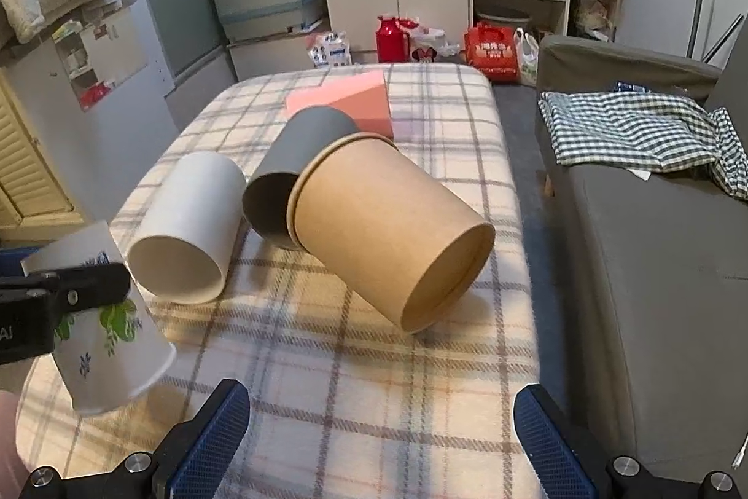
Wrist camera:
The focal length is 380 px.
I'm about to grab the brown kraft-paper cup at (364, 209). How wide is it? In cm, please. 7.1
What's nearer the camera in this picture, the white cup at (180, 254) or the plaid blanket at (381, 498)? plaid blanket
I'm trying to figure out if the pink box or the brown kraft-paper cup at (364, 209) is closer to the camera. Which? brown kraft-paper cup
real length of the brown kraft-paper cup at (364, 209)? In cm, please. 11.8
